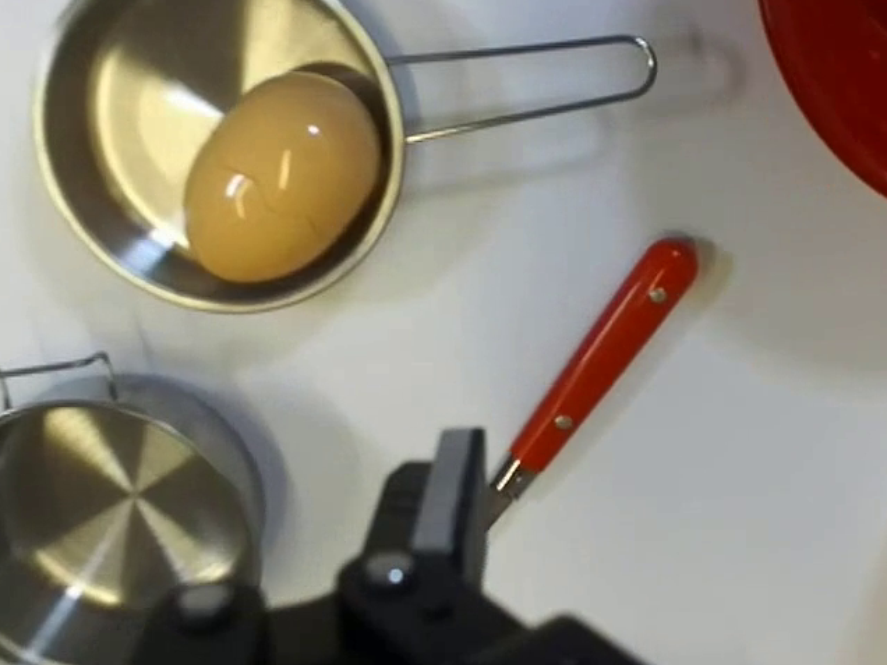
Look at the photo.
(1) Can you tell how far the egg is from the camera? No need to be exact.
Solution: Its depth is about 11 inches.
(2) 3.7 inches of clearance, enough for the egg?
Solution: yep
